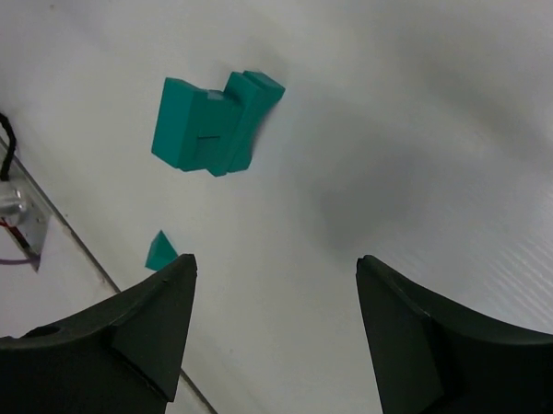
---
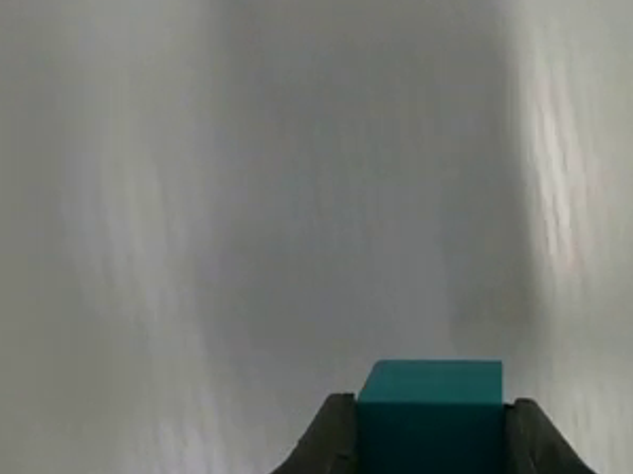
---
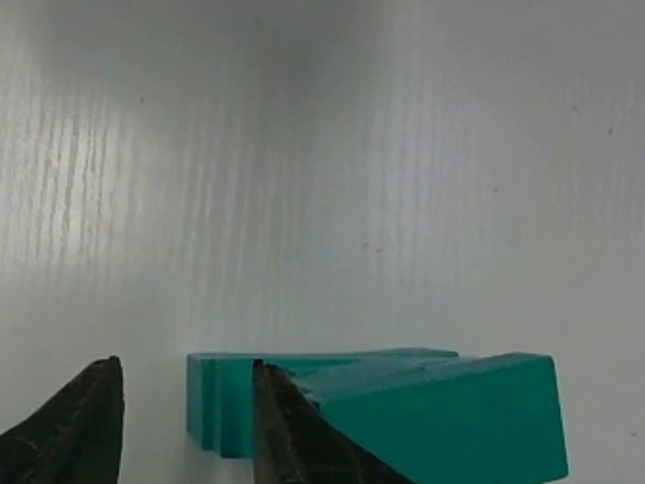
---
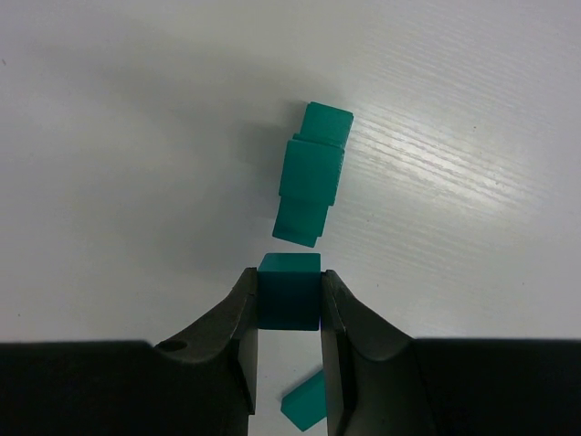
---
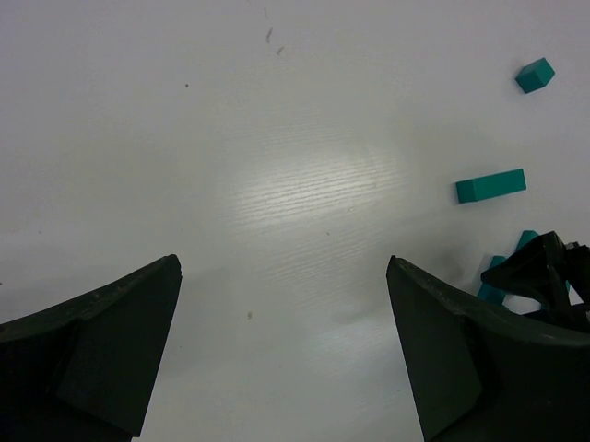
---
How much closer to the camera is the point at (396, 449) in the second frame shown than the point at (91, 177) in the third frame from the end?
7.8 centimetres

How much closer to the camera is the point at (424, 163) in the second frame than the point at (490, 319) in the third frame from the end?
6.6 centimetres

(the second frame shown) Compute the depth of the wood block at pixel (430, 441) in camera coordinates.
13.4 centimetres

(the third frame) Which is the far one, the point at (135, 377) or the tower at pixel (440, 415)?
the point at (135, 377)

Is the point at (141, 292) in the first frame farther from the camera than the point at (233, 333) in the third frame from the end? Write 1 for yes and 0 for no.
0

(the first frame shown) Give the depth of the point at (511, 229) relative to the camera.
21.0 centimetres

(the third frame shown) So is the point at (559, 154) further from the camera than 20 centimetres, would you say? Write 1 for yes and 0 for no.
1

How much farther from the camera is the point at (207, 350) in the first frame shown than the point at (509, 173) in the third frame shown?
12.4 centimetres

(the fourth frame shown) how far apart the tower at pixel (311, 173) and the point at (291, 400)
18.7 centimetres

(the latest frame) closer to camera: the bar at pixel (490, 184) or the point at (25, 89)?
the point at (25, 89)

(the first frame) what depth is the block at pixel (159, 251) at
37.2 centimetres

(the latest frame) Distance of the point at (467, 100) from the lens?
41.2 centimetres

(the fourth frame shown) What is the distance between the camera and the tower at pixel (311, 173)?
15.5 centimetres

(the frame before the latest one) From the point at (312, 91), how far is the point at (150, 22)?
10.7 centimetres

